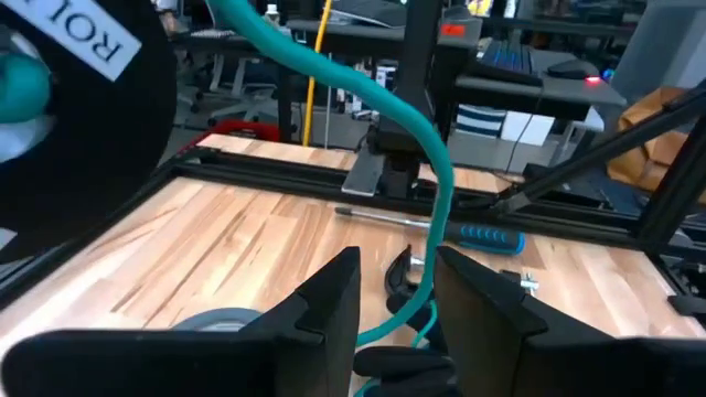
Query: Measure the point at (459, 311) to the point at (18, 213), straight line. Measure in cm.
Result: About 9.1 cm.
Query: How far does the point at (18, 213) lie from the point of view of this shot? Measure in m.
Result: About 0.065 m.
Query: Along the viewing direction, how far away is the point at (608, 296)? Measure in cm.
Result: About 42.6 cm.
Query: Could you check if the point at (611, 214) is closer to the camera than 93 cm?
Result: Yes.
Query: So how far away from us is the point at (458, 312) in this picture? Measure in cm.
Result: About 8.3 cm.
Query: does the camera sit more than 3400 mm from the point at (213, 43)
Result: No.
